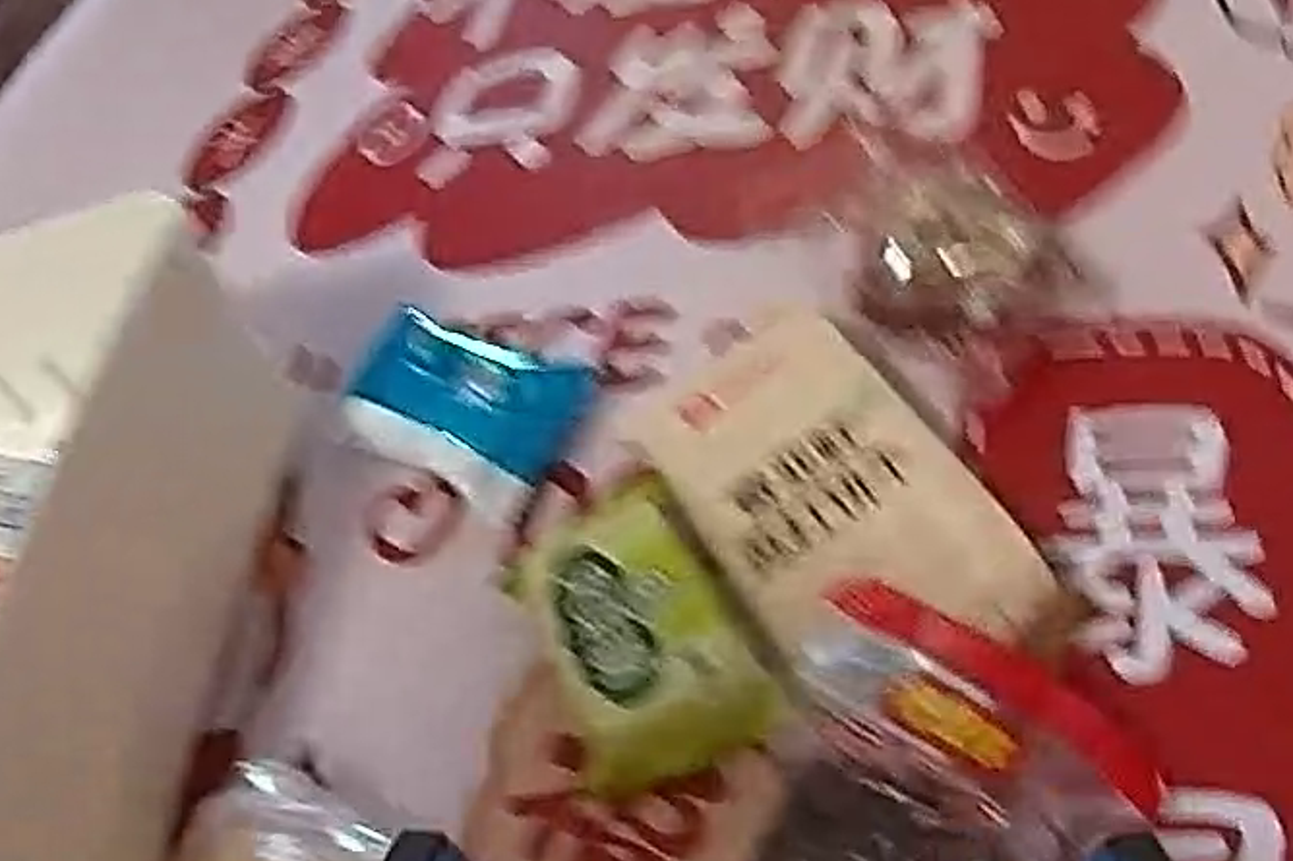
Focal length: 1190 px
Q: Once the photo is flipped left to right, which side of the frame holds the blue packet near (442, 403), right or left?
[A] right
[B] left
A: [A]
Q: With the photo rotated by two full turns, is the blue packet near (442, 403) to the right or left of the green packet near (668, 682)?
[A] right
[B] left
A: [B]
